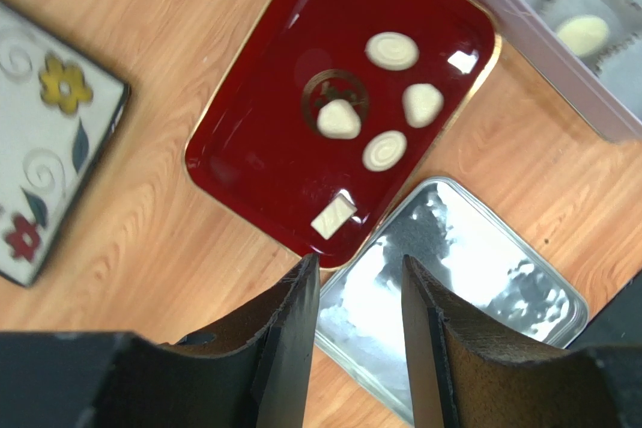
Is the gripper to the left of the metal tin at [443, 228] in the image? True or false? true
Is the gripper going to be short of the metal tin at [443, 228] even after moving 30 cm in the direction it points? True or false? false
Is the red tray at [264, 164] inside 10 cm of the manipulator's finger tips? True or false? false
